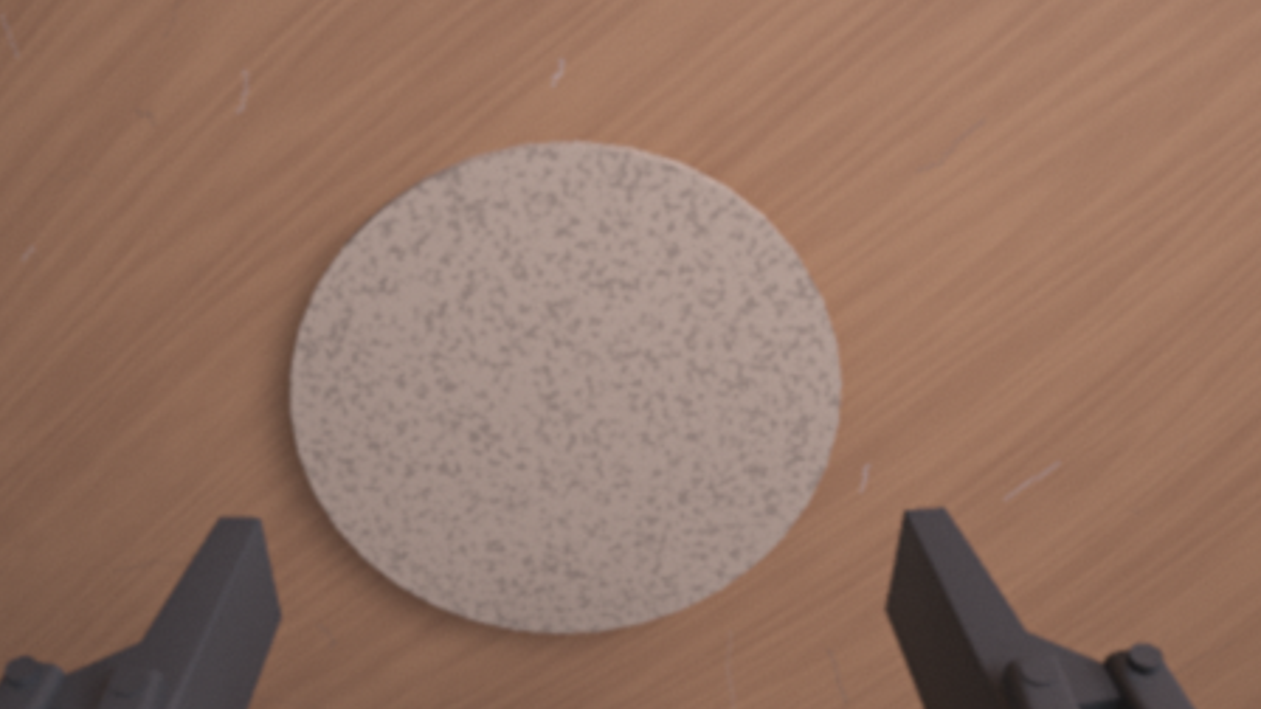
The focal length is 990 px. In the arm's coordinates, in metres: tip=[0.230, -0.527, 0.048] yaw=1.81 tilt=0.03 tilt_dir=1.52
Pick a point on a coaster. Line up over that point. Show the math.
Coaster: pixel (564, 386)
Spot straight below the gripper: (574, 428)
Gap right in the image: about -0.002 m
Gap up in the image: about 0.009 m
Image right, in the arm's axes = (cos(yaw), sin(yaw)) = (cos(1.81), sin(1.81)) = (-0.237, 0.972)
Image up, in the arm's axes = (-sin(yaw), cos(yaw)) = (-0.972, -0.237)
Move = gap right * image right + gap up * image up = -0.002 * (-0.237, 0.972) + 0.009 * (-0.972, -0.237) = (-0.008, -0.004) m
New position = tip + move = (0.230, -0.527) + (-0.008, -0.004) = (0.222, -0.531) m
Distance to move = sqrt((-0.008)^2 + (-0.004)^2) = 0.009 m
Lined up to begin with (within 0.02 m)? 0.009 < 0.02, so yes
